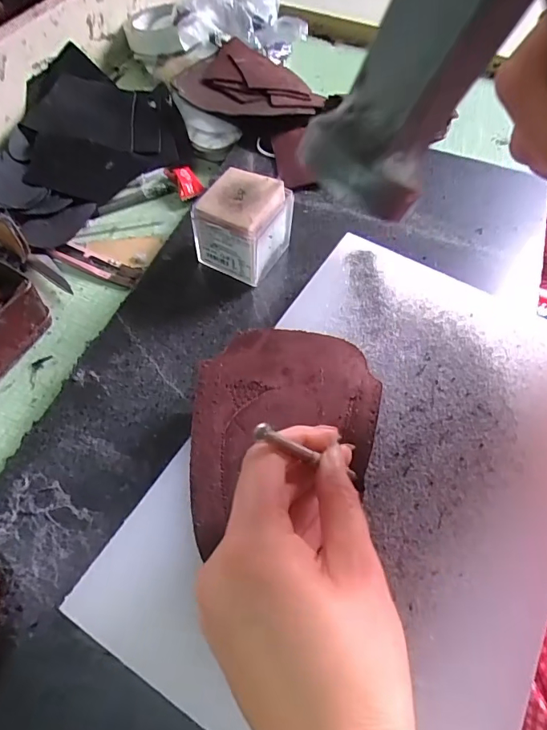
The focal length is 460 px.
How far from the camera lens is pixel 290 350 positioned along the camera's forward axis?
0.283m

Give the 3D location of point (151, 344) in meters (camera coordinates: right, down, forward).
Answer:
(-0.086, -0.014, 0.322)

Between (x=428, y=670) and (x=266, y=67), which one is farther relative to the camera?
(x=266, y=67)

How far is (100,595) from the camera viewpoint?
21.3 cm

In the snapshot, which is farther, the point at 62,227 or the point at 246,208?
the point at 62,227

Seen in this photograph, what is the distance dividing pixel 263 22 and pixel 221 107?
0.159m

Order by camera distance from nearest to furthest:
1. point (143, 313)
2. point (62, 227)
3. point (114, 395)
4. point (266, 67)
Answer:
point (114, 395) → point (143, 313) → point (62, 227) → point (266, 67)

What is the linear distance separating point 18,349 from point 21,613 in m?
0.180

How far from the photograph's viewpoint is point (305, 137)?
438 mm

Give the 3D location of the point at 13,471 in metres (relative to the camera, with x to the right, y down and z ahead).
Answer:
(-0.155, 0.063, 0.271)

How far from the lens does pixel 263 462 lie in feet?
0.617

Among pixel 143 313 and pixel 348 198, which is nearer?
pixel 143 313

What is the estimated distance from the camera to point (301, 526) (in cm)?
21.7

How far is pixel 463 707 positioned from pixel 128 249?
380mm

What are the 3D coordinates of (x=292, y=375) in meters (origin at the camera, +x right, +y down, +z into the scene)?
(0.011, 0.006, 0.272)

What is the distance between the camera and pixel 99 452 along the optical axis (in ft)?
0.920

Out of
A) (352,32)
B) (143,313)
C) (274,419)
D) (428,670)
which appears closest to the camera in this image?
(428,670)

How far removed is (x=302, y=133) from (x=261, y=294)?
0.195m

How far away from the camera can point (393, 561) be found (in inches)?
8.93

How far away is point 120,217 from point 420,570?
0.370m

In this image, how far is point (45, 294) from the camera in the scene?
375 millimetres

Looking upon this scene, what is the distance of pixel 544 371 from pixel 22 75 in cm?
52.9

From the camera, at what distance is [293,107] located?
462mm
